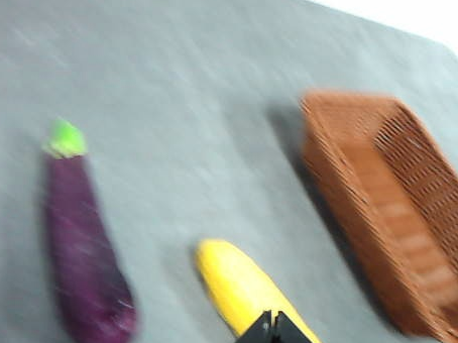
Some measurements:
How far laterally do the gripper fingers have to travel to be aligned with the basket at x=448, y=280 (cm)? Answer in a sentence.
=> To line the gripper up with the basket at x=448, y=280, it needs to move 19 centimetres to the right.
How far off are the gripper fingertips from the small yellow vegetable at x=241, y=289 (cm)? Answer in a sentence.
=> The small yellow vegetable at x=241, y=289 is located 20 centimetres from the end effector's fingertips.
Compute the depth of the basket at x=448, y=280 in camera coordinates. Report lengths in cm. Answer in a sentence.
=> Looking through the camera, the basket at x=448, y=280 is about 51 centimetres away.
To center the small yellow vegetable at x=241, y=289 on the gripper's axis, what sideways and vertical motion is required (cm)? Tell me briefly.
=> Go 2 centimetres to the left and 8 centimetres down.
